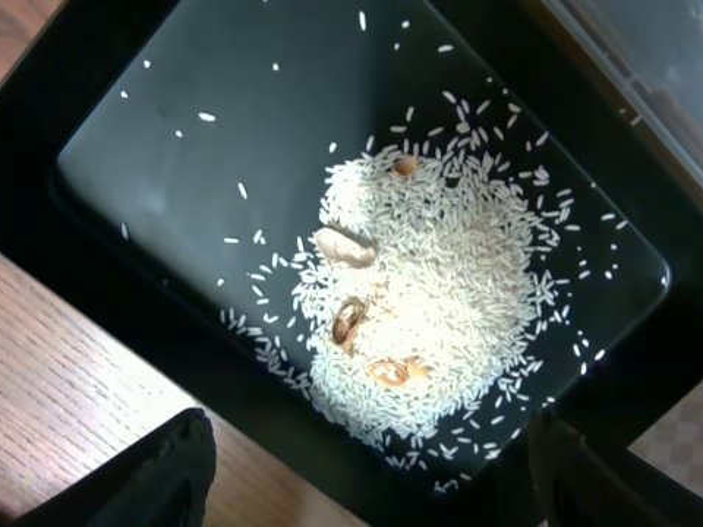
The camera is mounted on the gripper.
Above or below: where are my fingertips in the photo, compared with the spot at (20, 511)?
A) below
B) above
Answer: B
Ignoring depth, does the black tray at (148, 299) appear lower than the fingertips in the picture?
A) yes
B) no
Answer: B
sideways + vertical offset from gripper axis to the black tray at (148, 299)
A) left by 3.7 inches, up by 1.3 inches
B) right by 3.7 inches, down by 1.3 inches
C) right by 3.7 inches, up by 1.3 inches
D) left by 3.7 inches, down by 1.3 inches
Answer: D
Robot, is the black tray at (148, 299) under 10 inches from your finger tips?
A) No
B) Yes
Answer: B
